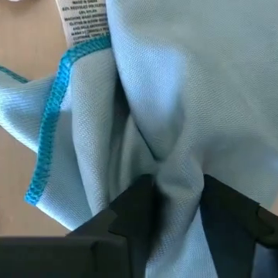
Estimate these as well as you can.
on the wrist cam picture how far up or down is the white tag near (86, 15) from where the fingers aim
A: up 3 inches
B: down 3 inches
A
